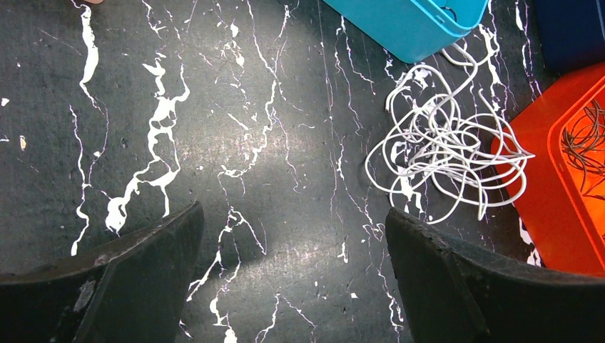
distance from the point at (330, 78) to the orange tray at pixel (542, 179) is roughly 210 mm
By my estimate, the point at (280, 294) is 220 mm from the camera.
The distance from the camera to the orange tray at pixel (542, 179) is 271 mm.
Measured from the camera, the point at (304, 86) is 237 mm away.
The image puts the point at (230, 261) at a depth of 209 mm.
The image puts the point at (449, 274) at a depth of 86 mm.
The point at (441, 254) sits 91 mm from the camera.
